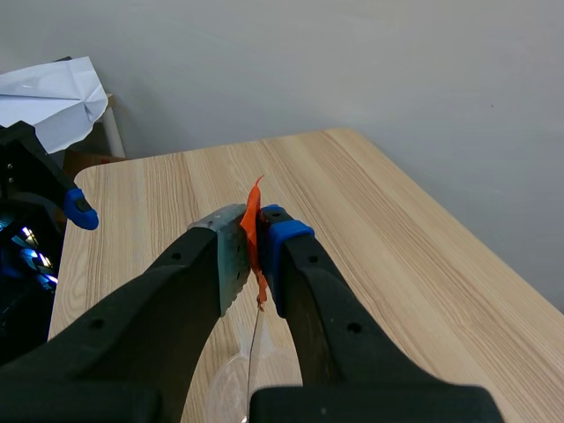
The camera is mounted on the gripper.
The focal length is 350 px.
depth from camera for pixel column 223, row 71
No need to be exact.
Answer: 0.79 m.
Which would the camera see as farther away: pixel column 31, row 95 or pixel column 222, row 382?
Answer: Pixel column 31, row 95.
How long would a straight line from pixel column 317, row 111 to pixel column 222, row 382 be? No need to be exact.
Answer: 0.63 m.
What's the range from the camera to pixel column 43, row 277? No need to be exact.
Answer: 1.07 m.
